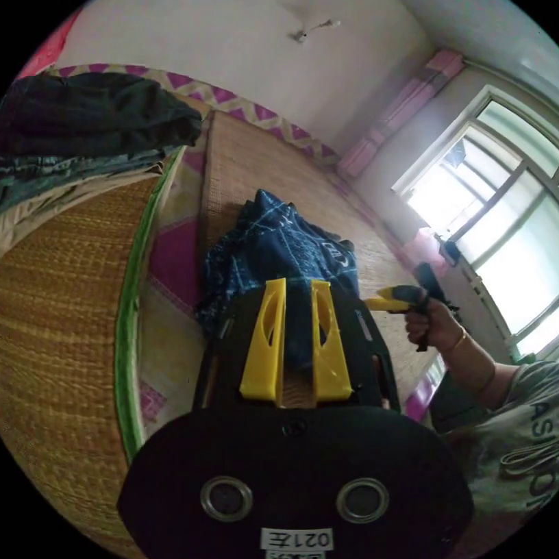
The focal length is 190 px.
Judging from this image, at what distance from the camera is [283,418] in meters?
0.049

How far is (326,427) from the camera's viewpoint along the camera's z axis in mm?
45

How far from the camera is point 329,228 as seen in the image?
31.63 inches

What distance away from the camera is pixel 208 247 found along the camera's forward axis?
0.386 meters

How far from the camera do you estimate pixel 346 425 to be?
4.5 centimetres
